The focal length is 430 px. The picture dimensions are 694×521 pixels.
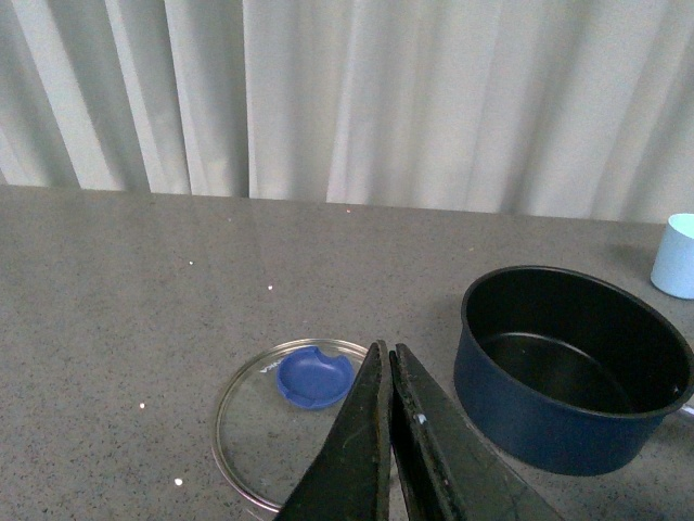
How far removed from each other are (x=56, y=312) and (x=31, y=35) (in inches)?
16.04

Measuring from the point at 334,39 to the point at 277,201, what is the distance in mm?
263

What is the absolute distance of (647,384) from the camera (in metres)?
0.355

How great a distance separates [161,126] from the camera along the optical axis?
2.150 ft

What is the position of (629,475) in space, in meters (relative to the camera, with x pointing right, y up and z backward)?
(0.216, -0.159, -0.326)

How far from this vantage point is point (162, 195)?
734mm

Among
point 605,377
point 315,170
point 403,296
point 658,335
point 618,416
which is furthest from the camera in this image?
point 315,170

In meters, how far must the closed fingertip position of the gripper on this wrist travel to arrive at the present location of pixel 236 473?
0.269

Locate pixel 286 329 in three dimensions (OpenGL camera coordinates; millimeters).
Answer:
(-62, -66, -457)

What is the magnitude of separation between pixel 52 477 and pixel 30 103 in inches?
24.76

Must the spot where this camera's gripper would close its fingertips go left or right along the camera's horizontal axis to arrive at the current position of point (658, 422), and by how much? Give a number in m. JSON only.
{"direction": "right", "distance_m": 0.204}

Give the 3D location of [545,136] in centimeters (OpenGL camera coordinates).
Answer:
(29.4, 19.2, -63.3)

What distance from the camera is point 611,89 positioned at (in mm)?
571

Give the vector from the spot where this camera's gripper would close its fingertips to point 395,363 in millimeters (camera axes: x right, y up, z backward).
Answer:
(1, 2, 12)

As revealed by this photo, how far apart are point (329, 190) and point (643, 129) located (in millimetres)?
472

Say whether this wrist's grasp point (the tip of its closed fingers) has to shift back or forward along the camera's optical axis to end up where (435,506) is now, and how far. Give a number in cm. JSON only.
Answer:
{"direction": "back", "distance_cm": 3.6}

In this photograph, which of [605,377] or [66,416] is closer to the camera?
[66,416]

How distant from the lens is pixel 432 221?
0.668 m

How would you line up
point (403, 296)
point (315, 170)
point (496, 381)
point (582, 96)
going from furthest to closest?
point (315, 170)
point (582, 96)
point (403, 296)
point (496, 381)

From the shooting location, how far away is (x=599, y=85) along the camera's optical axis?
22.45 inches

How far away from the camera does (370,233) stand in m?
0.635

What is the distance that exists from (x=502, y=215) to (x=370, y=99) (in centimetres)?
27.9

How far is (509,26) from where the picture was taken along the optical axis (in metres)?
0.548

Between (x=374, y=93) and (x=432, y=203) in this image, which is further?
(x=432, y=203)

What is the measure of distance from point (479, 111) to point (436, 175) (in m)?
0.112

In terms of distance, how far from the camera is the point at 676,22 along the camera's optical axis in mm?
535

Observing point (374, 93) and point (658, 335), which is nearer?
point (658, 335)
